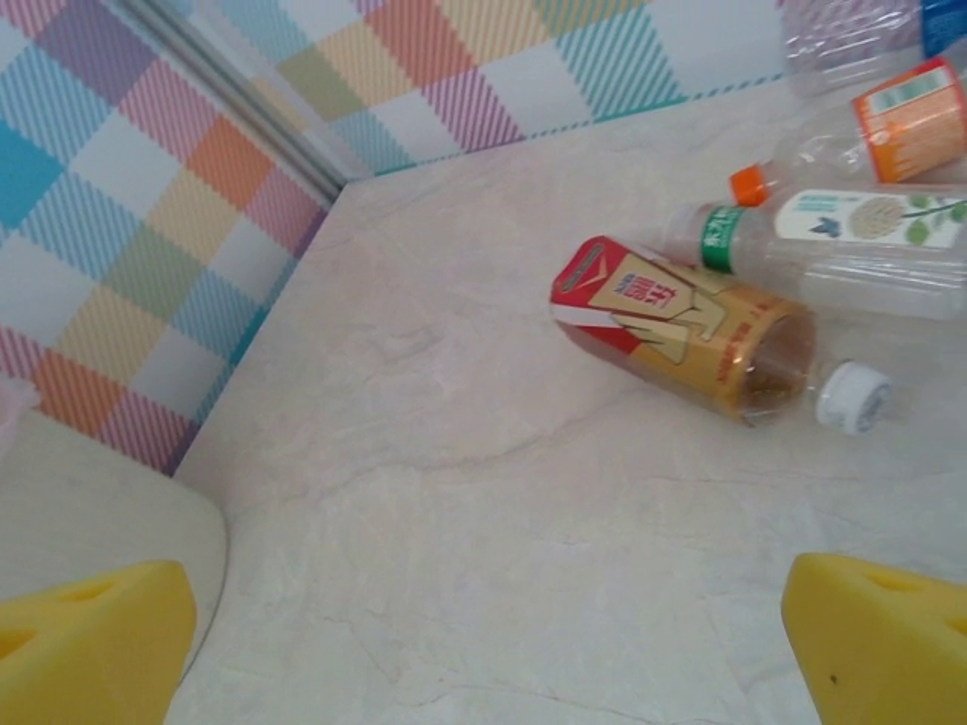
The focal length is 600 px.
To line up with the white cap at <857, 391>, the gripper must shift right.
Compared with the jaws, the plastic bottle at <727, 343> is off to the right.
The along-axis distance from the fingertips to the white cap at <857, 391> works out to 15.3 centimeters.
Depth-wise, along the approach, the plastic bottle at <727, 343> lies in front of the fingers by 18.7 centimeters.
